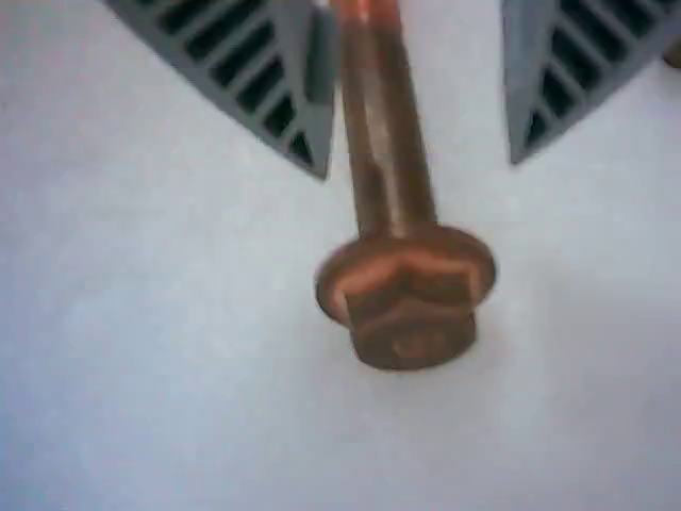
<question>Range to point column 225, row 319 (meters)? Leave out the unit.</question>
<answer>0.161</answer>
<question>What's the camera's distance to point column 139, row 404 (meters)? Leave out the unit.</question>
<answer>0.181</answer>
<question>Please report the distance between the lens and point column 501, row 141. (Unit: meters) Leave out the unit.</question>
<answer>0.129</answer>
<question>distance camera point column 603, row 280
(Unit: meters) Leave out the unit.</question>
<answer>0.148</answer>
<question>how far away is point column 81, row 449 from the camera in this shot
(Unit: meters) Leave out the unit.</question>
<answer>0.192</answer>
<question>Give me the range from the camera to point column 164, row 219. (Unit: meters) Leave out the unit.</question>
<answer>0.144</answer>
